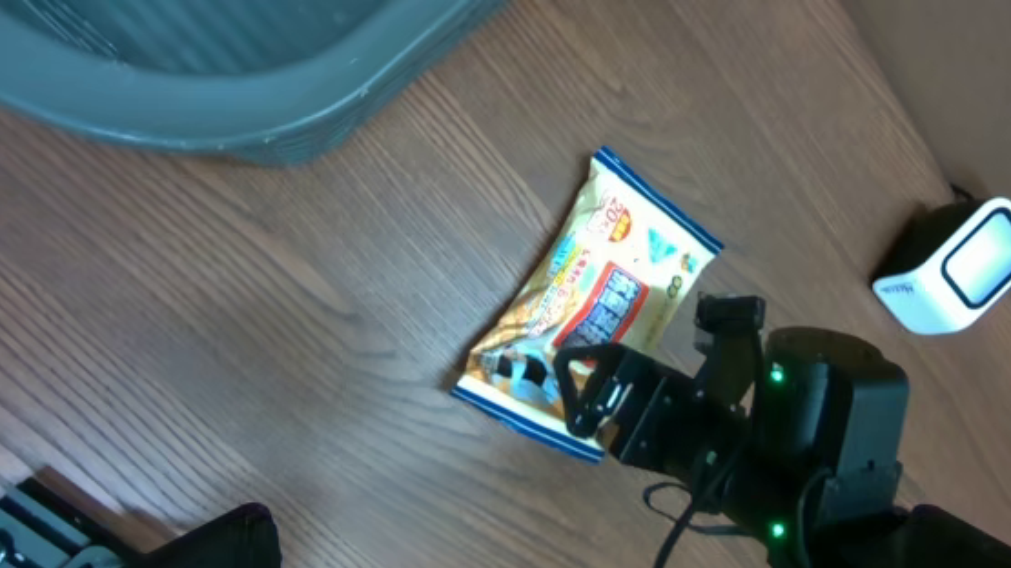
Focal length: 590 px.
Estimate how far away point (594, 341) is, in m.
0.471
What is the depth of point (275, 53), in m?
0.397
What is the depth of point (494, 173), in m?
0.456
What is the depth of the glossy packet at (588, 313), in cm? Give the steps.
True size ~ 21.6 cm
Opposite edges: (520, 431), (657, 194)
Apparent size = sqrt((657 - 520)**2 + (431 - 194)**2) = 274 px
Depth = focal length * true size / apparent size = 590 * 21.6 / 274 = 46.5 cm
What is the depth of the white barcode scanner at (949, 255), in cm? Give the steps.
True size ~ 11.1 cm
Opposite edges: (914, 220), (995, 301)
Apparent size = sqrt((995 - 914)**2 + (301 - 220)**2) = 115 px
Depth = focal length * true size / apparent size = 590 * 11.1 / 115 = 56.9 cm
